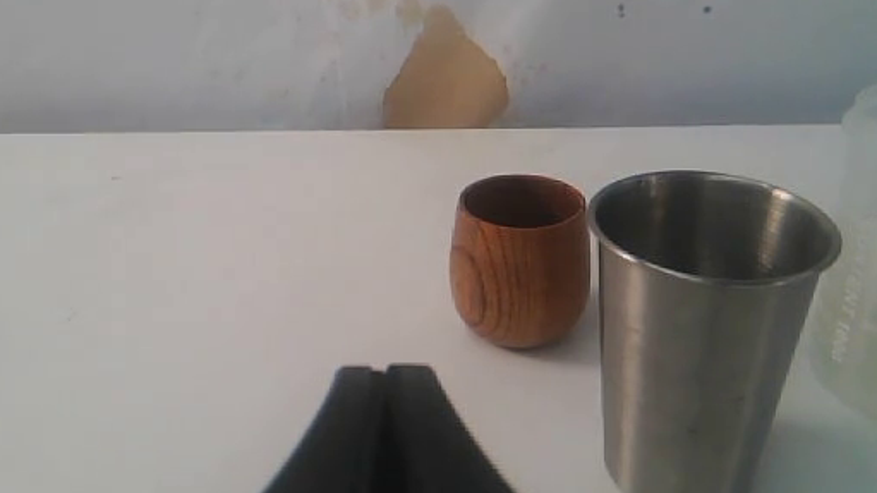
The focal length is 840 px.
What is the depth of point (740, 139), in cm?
68.5
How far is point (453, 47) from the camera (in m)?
0.721
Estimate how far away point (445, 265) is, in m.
0.525
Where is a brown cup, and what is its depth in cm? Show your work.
Location: (519, 260)
Opposite edges: (520, 176), (520, 347)
Span in pixels = 347 − 176 = 171 px
True span ≈ 9.0 cm
Depth = focal length × true span / span in pixels = 840 × 9.0 / 171 = 44.2 cm
